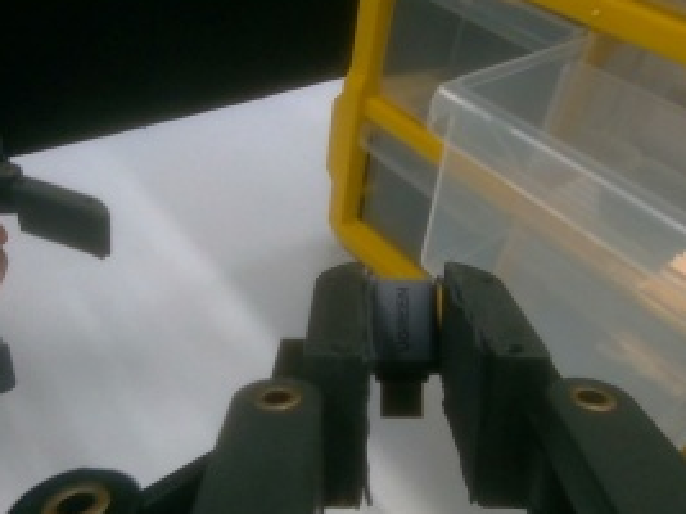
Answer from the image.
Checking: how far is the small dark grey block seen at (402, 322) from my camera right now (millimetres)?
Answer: Around 90 mm.
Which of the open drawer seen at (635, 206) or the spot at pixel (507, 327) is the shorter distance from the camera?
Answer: It's the spot at pixel (507, 327).
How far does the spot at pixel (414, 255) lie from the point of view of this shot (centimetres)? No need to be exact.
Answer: Approximately 37 cm.
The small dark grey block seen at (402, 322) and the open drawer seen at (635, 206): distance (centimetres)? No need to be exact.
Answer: Looks like 8 cm.
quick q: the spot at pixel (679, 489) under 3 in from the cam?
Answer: yep
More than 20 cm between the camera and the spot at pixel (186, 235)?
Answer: yep
